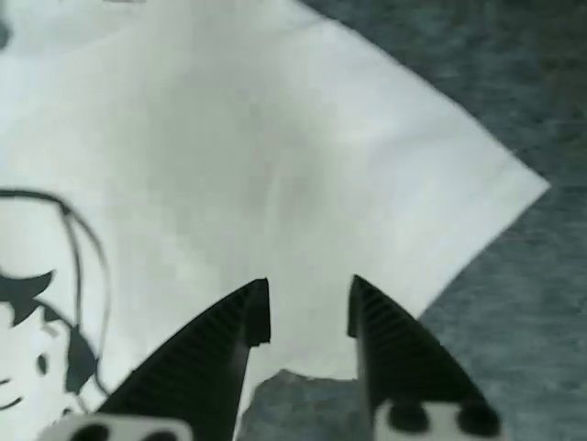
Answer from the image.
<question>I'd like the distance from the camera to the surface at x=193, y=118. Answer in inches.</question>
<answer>7.0 inches.</answer>
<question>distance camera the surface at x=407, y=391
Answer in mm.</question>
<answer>83 millimeters.</answer>
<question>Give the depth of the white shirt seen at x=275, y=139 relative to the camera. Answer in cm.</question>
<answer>17.4 centimeters.</answer>
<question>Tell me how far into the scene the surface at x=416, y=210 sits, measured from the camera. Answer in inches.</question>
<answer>6.6 inches.</answer>
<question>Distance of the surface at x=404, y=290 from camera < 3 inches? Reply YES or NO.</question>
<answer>NO.</answer>
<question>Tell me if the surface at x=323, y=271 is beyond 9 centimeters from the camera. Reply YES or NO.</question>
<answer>YES.</answer>
